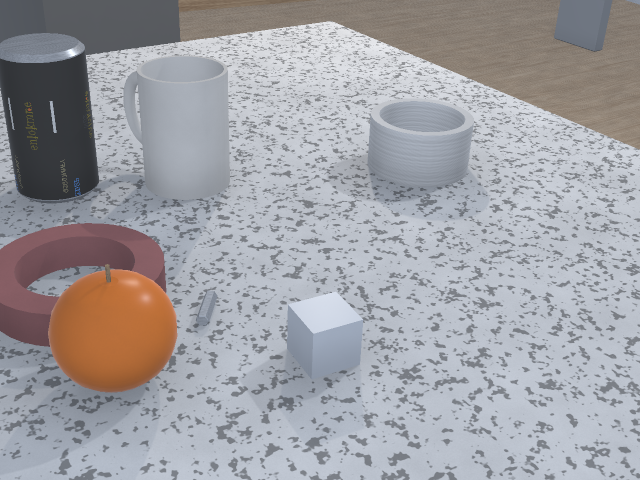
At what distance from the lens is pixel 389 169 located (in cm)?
71.5

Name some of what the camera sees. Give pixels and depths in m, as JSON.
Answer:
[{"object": "can", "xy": [49, 116], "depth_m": 0.622}]

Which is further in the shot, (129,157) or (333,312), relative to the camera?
(129,157)

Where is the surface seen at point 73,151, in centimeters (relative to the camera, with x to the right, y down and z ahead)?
(-19.4, -7.0, 64.5)

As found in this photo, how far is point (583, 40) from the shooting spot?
3.392 meters

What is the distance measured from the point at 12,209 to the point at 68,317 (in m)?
0.253

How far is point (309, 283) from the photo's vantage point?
57.0 centimetres

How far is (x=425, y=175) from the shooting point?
27.82 inches

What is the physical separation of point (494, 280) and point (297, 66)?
500 mm

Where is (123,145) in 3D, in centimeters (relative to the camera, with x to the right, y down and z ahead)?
(-18.4, -8.8, 76.8)

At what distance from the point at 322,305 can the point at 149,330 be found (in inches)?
4.18

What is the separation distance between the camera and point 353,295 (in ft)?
1.835

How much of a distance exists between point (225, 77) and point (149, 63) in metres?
0.068

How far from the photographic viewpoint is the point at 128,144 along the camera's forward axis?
2.528ft

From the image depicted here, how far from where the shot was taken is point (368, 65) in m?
1.009

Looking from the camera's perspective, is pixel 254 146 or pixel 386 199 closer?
pixel 386 199

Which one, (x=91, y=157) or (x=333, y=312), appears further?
(x=91, y=157)

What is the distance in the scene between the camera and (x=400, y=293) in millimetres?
563
